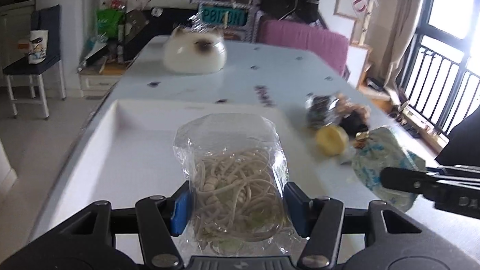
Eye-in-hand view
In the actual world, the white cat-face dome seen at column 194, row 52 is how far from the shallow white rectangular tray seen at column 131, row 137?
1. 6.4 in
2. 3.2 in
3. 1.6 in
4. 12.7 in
4.
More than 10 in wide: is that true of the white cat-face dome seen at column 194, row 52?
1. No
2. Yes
1.
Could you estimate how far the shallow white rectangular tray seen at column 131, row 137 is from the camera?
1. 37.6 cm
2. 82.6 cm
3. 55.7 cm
1.
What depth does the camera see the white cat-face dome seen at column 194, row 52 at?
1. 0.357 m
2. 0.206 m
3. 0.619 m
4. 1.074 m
3.
